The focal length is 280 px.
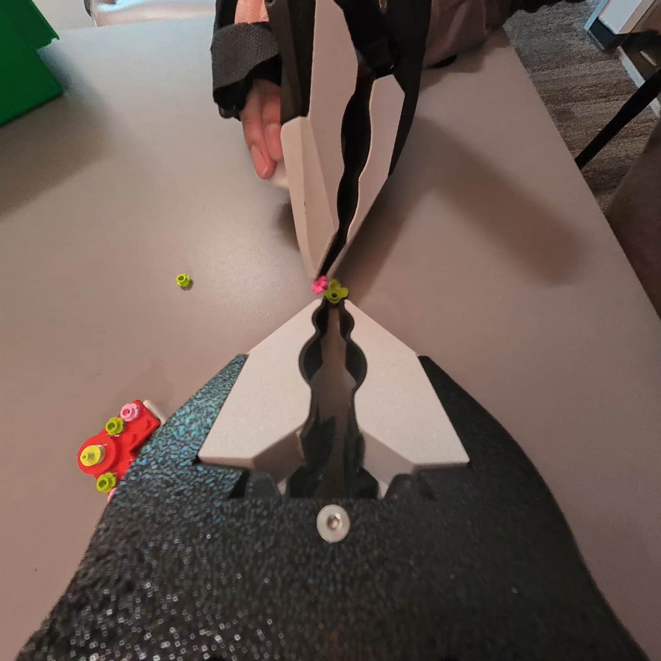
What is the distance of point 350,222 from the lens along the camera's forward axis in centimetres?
13.3

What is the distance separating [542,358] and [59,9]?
516mm

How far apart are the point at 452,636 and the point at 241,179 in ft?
0.705

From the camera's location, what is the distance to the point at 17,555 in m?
0.120

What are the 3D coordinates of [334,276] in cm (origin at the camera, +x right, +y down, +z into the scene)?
(0.2, -3.1, 16.1)

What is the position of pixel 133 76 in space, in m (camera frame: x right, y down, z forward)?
(-0.149, -0.192, 0.210)

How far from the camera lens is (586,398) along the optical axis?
0.459ft

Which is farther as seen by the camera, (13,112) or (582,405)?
(13,112)

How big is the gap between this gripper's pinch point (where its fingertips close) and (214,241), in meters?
0.082

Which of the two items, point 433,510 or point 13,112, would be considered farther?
point 13,112

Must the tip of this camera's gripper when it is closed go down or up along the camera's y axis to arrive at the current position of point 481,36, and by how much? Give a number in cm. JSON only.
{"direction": "up", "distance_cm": 20.5}

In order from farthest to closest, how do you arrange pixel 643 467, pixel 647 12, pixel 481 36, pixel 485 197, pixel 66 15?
pixel 647 12 → pixel 66 15 → pixel 481 36 → pixel 485 197 → pixel 643 467

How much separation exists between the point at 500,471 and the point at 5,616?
19.9 cm

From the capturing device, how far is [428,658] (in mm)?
37

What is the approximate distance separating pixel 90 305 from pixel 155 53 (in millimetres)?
213

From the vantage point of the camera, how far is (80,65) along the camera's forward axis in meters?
0.214

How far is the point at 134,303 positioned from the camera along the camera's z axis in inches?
6.13

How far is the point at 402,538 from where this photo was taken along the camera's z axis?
48 millimetres

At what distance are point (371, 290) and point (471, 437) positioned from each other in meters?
0.103

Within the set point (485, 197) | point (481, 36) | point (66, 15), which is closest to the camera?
point (485, 197)

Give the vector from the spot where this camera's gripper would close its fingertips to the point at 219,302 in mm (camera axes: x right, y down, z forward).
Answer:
(-63, 0, 4)

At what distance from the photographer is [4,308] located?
0.155 meters

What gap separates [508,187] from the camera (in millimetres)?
179

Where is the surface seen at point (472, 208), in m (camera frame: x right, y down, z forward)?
(0.090, -0.077, 0.175)

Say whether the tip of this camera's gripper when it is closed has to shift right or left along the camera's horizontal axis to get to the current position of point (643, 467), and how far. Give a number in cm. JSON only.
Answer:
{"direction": "right", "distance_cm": 14.7}

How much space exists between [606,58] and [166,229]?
91.56 inches

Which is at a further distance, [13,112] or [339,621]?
[13,112]
